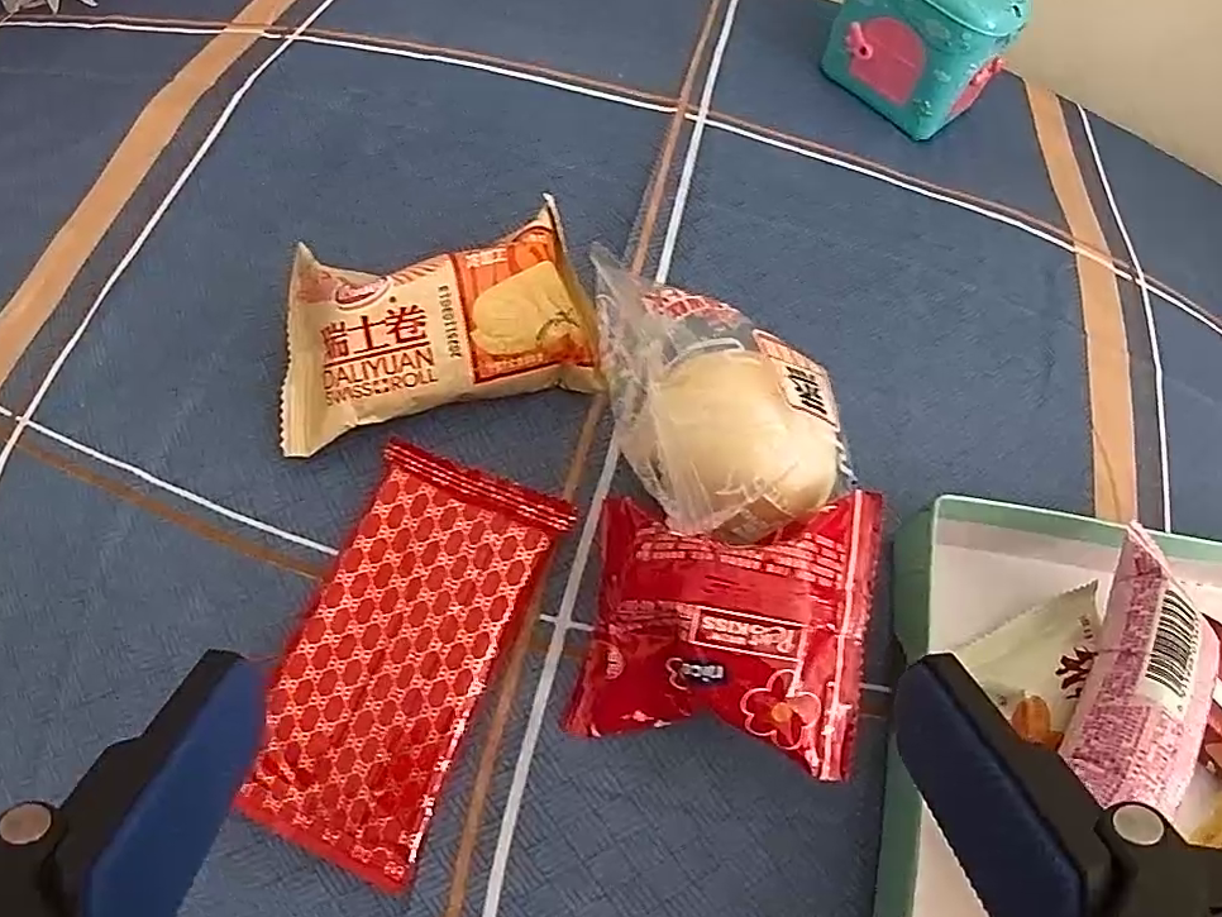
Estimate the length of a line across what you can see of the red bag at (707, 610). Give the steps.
Physical size ≈ 7.0 cm
Endpoints: (599, 591), (864, 639)
Size in pixels = √((864 - 599)² + (639 - 591)²) = 269 px
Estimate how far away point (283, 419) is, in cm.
22.4
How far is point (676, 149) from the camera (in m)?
0.305
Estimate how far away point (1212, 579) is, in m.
0.236
